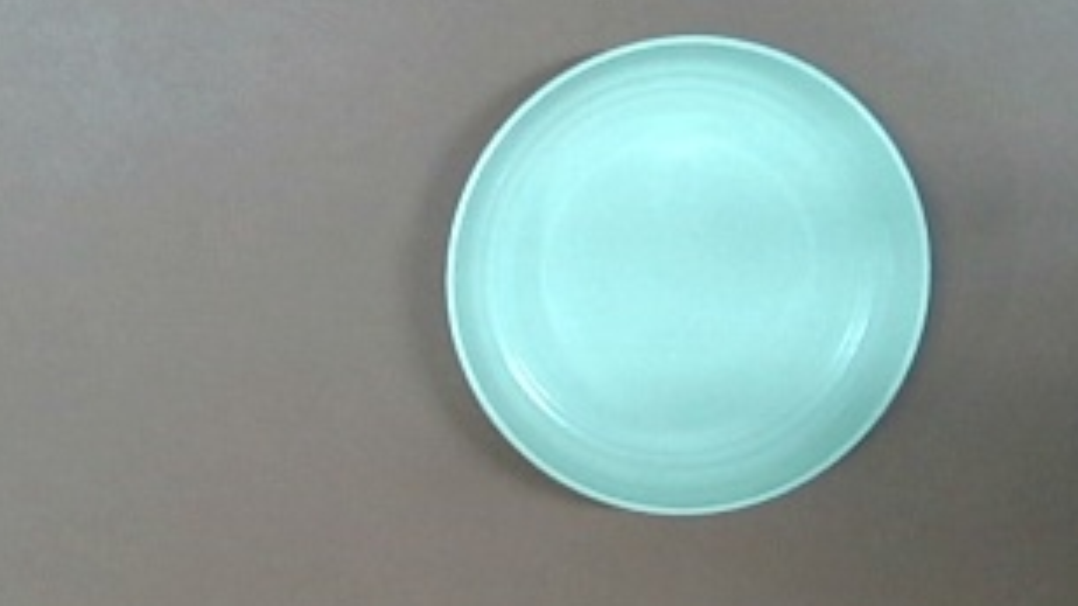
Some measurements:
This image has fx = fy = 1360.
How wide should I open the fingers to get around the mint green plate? 7.3 inches
